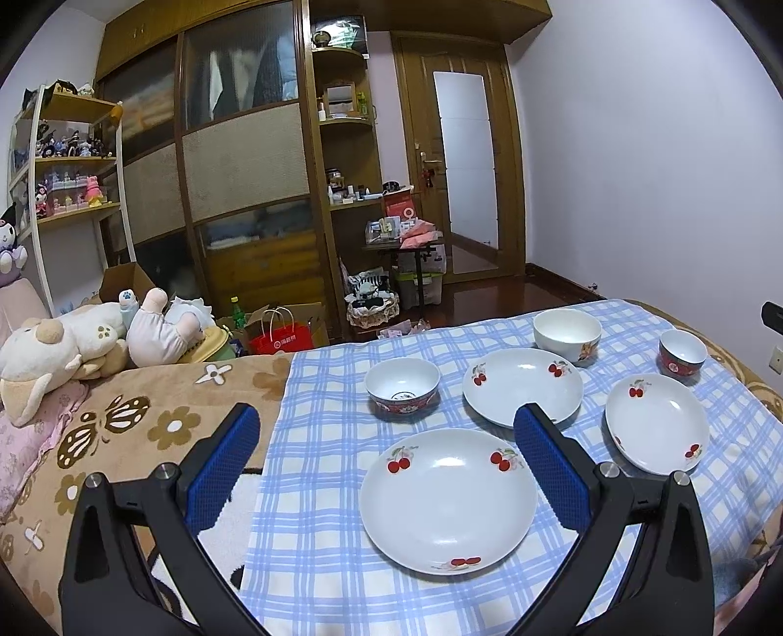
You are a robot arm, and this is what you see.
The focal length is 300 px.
I'm about to grab the large white bowl at pixel [401, 385]. How wide is it? -> Looks like 11.1 centimeters.
depth of the brown flowered blanket at pixel [142, 418] -> 43.1 centimeters, roughly.
